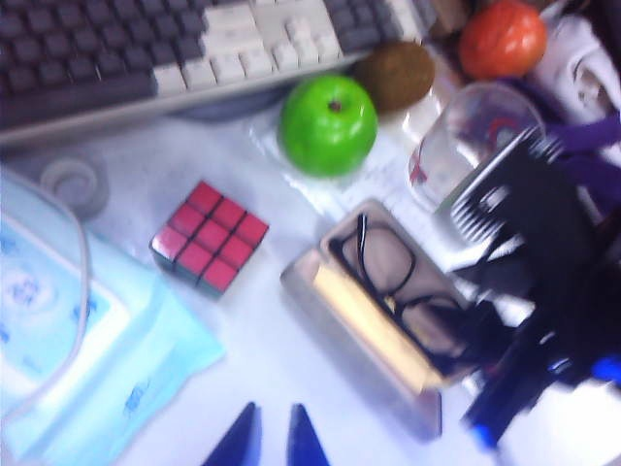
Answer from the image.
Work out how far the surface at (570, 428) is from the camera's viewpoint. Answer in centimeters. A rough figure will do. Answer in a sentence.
The surface at (570, 428) sits 39 centimeters from the camera.

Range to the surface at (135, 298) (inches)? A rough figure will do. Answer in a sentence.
The depth of the surface at (135, 298) is 11 inches.

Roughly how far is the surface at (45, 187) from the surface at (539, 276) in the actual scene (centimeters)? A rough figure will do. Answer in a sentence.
The distance from the surface at (45, 187) to the surface at (539, 276) is 32 centimeters.

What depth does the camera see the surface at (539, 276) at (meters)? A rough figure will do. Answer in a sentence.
Relative to the camera, the surface at (539, 276) sits at a depth of 0.22 meters.

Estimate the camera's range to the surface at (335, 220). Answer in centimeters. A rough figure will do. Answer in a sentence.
The camera is separated from the surface at (335, 220) by 38 centimeters.

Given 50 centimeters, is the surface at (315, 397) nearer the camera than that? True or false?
True

